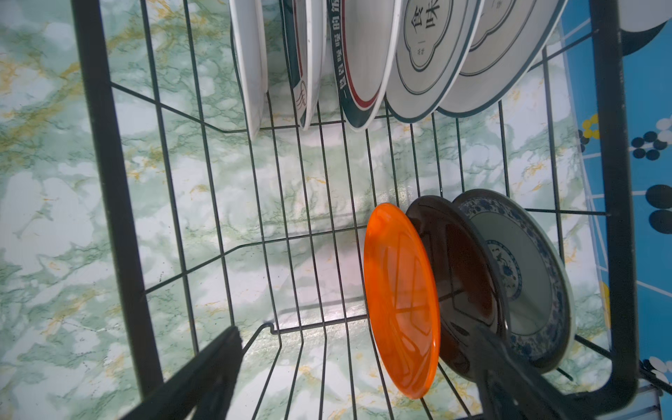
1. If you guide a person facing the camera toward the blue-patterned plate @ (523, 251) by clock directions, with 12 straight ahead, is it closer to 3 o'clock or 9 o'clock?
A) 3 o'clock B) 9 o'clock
B) 9 o'clock
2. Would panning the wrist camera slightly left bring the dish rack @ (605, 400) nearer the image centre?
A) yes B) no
B) no
